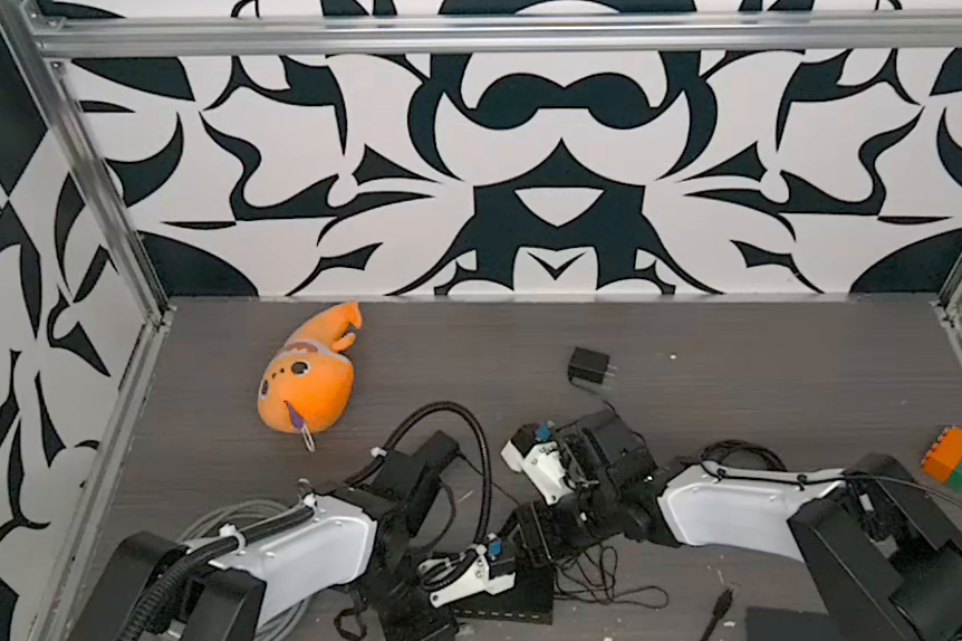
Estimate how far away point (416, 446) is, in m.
1.052
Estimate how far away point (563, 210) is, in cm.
117.4
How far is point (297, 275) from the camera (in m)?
1.262
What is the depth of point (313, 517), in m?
0.629
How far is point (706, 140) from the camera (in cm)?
110.2
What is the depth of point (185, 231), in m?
1.193
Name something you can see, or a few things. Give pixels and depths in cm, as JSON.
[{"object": "orange and green toy brick", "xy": [956, 457], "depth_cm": 104.2}, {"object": "orange plush toy", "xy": [308, 386], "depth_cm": 103.3}]
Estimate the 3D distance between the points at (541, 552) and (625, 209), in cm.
53.0
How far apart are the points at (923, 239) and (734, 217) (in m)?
0.283
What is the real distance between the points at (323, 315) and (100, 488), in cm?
36.3
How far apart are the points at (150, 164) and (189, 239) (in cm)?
12.3
